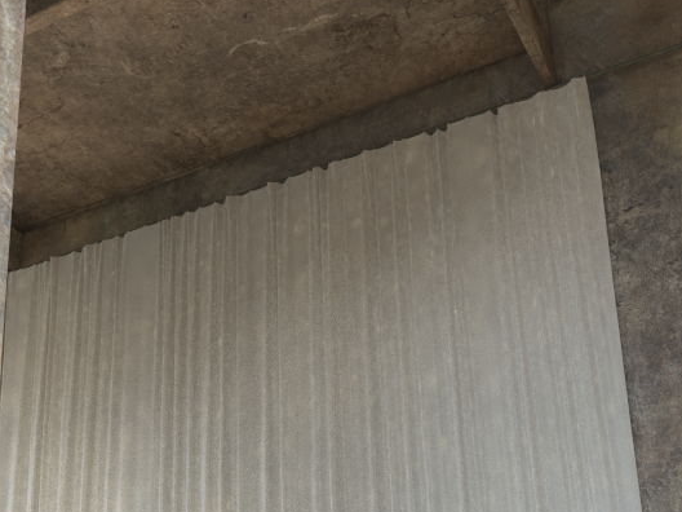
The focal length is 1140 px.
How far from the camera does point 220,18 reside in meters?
12.3

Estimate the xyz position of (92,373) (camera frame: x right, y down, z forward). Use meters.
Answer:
(-3.02, 1.38, 13.66)

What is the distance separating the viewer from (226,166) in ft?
47.3

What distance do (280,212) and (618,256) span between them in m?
3.92

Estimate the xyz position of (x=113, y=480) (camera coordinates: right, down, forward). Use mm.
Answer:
(-2633, 2553, 12830)

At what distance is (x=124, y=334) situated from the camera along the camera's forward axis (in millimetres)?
13761

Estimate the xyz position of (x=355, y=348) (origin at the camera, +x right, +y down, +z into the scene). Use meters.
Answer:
(0.16, 0.97, 12.16)

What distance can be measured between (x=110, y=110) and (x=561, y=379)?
6070mm

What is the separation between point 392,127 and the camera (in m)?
13.5

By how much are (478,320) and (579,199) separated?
4.94ft

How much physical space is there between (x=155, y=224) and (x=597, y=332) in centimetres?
582

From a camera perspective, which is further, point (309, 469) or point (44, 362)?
point (44, 362)

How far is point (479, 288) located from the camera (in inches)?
465

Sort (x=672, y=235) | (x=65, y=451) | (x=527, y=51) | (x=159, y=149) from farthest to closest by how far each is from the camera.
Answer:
(x=159, y=149) > (x=65, y=451) > (x=527, y=51) > (x=672, y=235)

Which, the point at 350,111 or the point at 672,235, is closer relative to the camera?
the point at 672,235

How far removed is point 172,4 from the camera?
1212 centimetres

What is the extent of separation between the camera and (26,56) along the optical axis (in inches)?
497

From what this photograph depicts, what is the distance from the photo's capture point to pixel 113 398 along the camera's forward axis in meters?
13.4

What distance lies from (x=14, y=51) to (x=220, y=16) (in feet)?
28.7

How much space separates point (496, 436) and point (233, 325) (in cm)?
358

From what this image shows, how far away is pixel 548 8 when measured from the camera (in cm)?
1323

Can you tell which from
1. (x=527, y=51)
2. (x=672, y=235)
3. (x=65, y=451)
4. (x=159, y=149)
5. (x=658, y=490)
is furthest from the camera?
(x=159, y=149)

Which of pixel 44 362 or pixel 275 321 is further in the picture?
pixel 44 362
